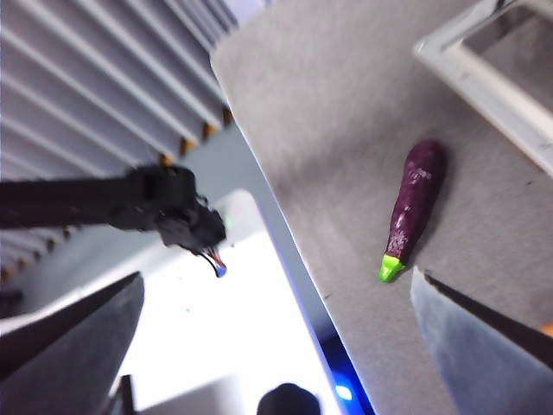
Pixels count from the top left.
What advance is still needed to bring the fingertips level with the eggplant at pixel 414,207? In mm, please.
273 millimeters
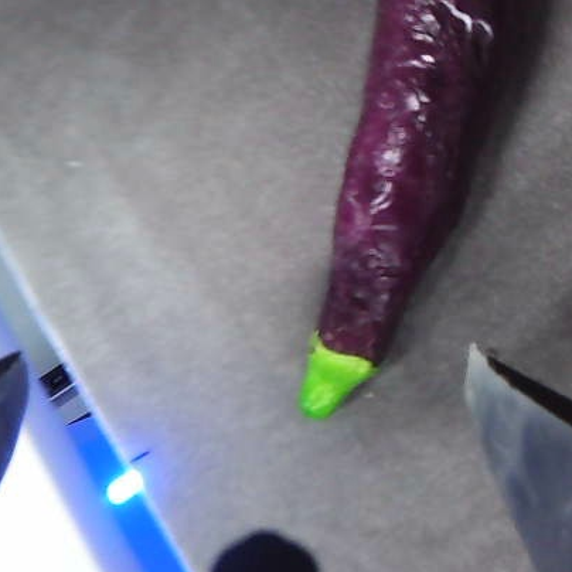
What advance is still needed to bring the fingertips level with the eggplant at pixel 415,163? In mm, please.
55 millimeters
